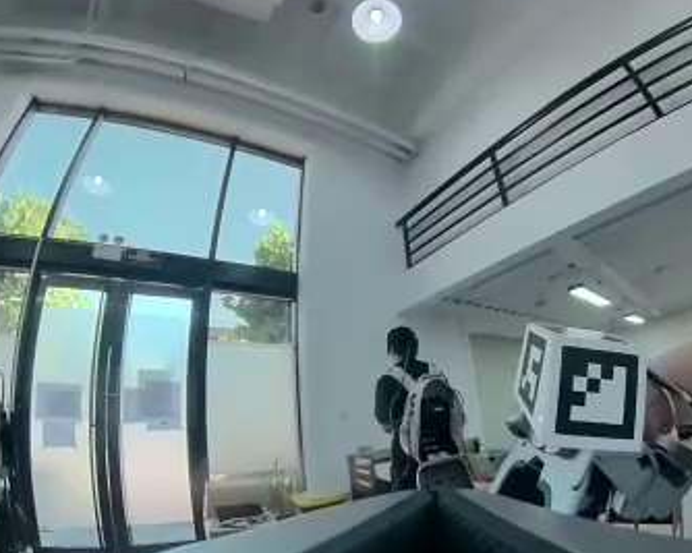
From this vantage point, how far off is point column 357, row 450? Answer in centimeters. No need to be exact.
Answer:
412
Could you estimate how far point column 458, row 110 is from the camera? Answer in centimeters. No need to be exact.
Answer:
556
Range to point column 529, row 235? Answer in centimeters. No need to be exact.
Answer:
350
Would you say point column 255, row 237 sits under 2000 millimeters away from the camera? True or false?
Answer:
False.
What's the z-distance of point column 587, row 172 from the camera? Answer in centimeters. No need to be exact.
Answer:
294
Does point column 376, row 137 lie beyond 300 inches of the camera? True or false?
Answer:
False.
